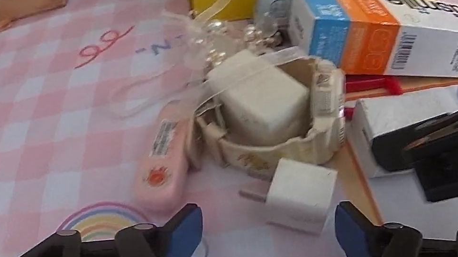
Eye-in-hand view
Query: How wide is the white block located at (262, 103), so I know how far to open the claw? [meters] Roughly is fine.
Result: 0.04 meters
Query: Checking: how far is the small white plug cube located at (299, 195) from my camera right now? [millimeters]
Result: 156 millimeters
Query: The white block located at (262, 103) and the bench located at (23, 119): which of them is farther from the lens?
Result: the bench
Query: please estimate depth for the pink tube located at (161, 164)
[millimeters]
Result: 172 millimeters
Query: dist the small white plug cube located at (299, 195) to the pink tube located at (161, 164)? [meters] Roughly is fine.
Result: 0.07 meters
